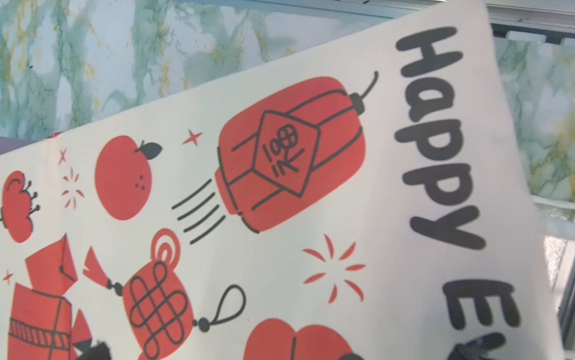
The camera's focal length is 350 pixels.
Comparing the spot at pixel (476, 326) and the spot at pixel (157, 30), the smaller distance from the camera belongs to the spot at pixel (476, 326).
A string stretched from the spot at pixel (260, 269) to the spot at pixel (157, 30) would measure 25 centimeters.
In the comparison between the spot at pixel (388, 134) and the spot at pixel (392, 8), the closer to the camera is the spot at pixel (388, 134).
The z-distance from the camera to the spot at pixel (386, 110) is 12 centimeters.
